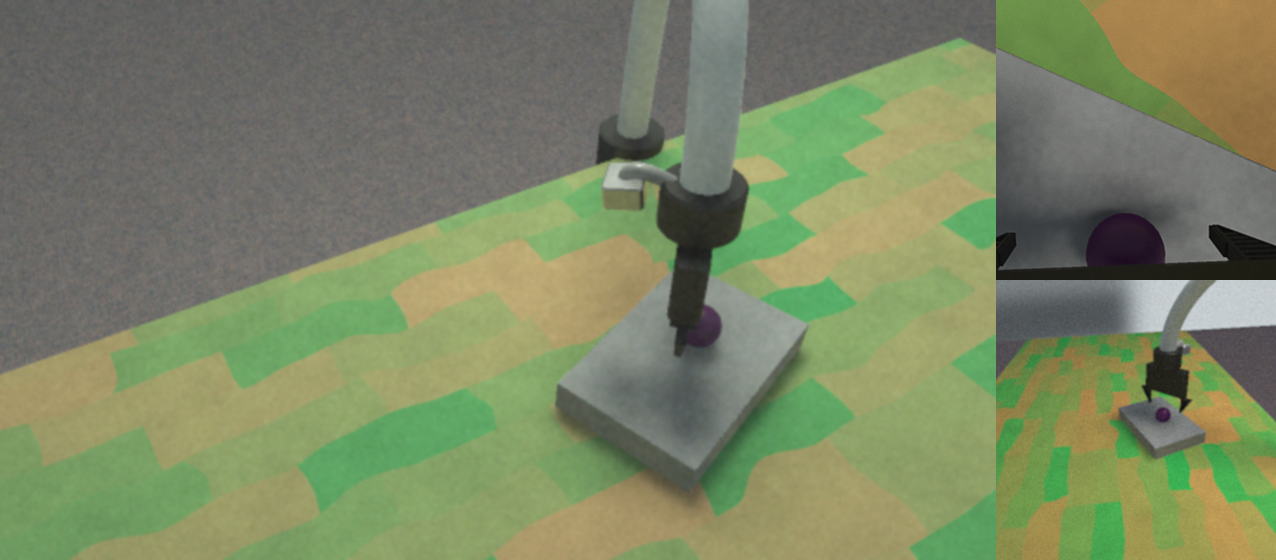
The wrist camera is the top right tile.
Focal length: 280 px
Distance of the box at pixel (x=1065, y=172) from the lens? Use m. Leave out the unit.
0.17
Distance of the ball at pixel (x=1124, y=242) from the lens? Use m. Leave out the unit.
0.14
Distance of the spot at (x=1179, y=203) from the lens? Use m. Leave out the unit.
0.18
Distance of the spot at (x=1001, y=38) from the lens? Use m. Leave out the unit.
0.18
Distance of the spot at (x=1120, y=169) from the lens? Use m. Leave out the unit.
0.17
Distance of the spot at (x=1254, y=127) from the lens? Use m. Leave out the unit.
0.21
